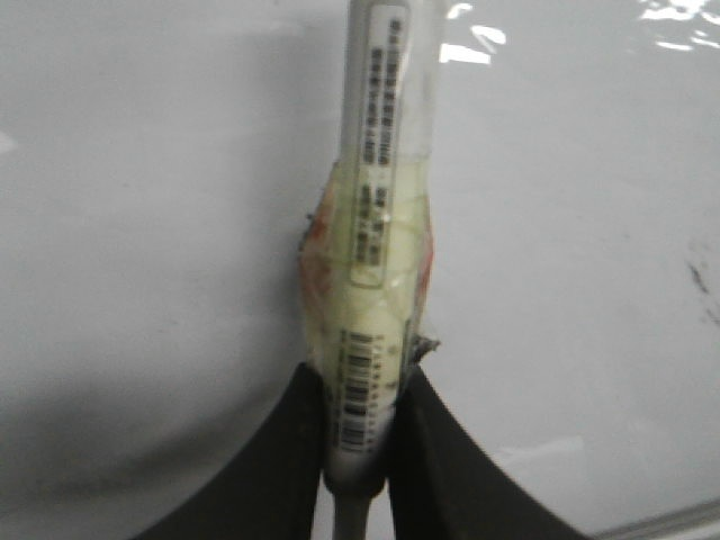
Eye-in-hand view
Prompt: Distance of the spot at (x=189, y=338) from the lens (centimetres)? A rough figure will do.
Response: ~14 cm

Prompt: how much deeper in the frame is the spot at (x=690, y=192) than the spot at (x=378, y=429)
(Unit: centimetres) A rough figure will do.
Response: ~5 cm

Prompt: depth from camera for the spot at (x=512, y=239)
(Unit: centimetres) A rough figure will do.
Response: ~15 cm

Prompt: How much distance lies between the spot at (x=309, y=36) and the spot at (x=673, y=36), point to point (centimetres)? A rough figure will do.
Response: ~9 cm

